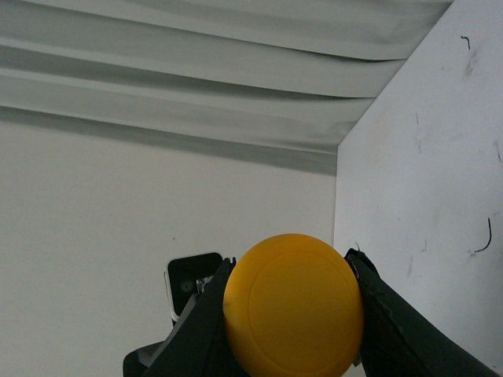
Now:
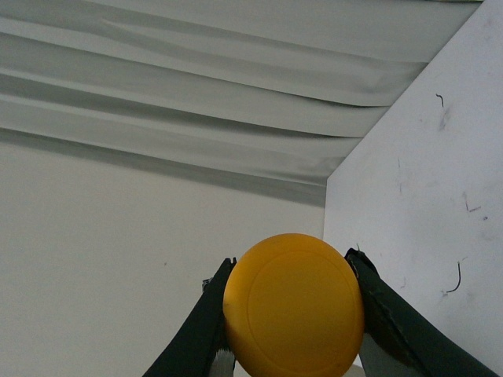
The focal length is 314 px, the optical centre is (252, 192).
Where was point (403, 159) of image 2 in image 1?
[422, 115]
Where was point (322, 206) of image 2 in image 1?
[333, 174]
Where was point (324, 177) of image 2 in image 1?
[335, 145]
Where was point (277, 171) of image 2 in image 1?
[285, 140]
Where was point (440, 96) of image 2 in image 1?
[466, 38]
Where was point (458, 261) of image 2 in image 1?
[488, 218]
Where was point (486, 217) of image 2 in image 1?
out of view
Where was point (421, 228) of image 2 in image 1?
[444, 186]
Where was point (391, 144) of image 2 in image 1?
[408, 101]
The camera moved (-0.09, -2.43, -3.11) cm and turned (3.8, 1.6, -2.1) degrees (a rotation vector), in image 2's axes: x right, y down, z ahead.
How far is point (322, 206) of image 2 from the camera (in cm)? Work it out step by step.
Match in image 1: (333, 174)
Lens distortion: small
Without the rotation = (333, 174) rotated by (-3.8, -1.6, 2.1) degrees = (324, 198)
Disparity in y = 198 - 206 = -8 px, too small to triangulate
Depth ≈ 95.0 cm
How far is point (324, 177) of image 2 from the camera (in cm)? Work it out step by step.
Match in image 1: (335, 145)
Lens distortion: small
Without the rotation = (335, 145) rotated by (-3.8, -1.6, 2.1) degrees = (326, 169)
Disparity in y = 169 - 177 = -8 px, too small to triangulate
Depth ≈ 94.0 cm
